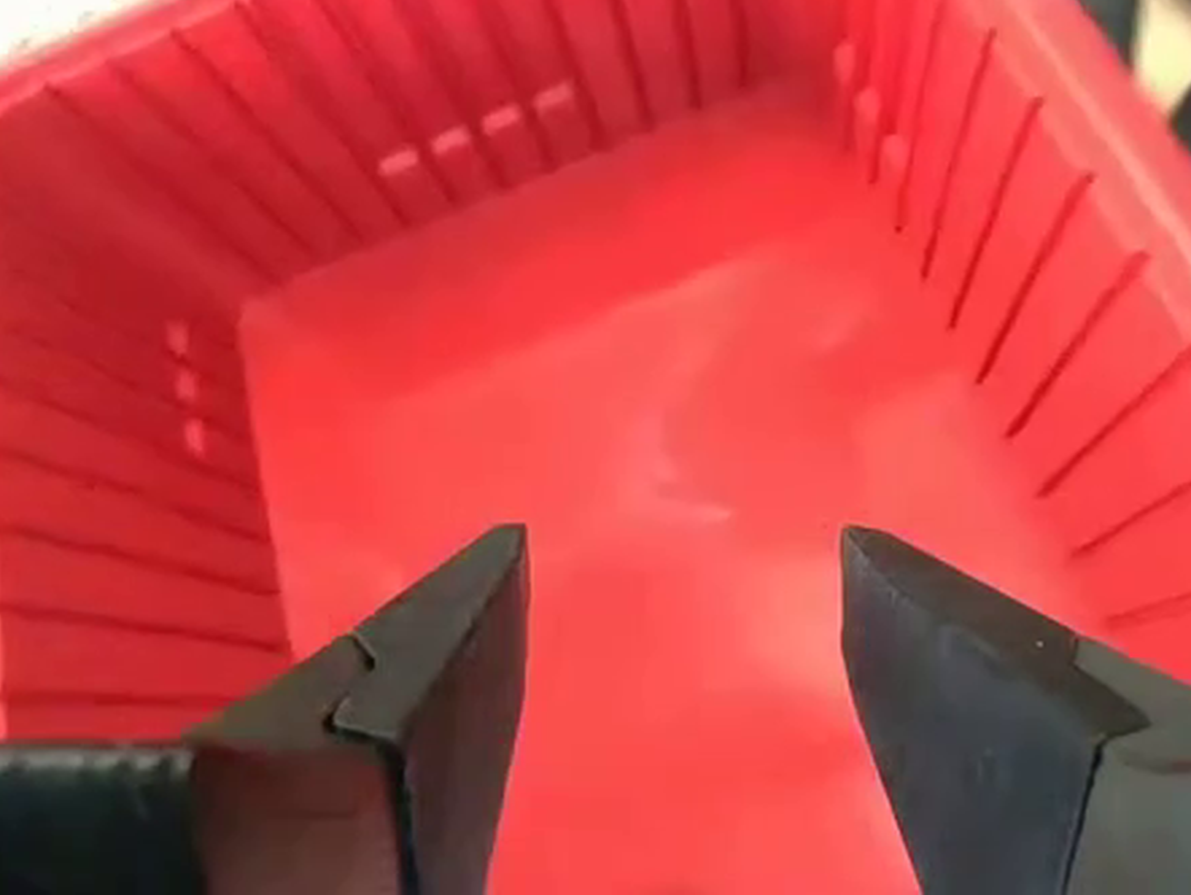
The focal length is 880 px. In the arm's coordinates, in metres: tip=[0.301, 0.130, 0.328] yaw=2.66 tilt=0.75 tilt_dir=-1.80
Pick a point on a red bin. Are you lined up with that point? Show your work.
Red bin: pixel (680, 243)
Where the gripper would land if it went straight down: (806, 705)
Error right in the picture ≈ -0.051 m
Error up in the picture ≈ 0.255 m
Picture right, in the arm's axes = (cos(yaw), sin(yaw)) = (cos(2.66), sin(2.66)) = (-0.886, 0.463)
Picture up, in the arm's axes = (-sin(yaw), cos(yaw)) = (-0.463, -0.886)
Move = error right × picture right + error up × picture up = -0.051 × (-0.886, 0.463) + 0.255 × (-0.463, -0.886) = (-0.073, -0.250) m
Goal = tip + move = (0.301, 0.130) + (-0.073, -0.250) = (0.228, -0.120) m
Distance to move = √((-0.073)² + (-0.250)²) = 0.260 m
Lined up (within 0.02 m)? 0.260 ≥ 0.02, so no
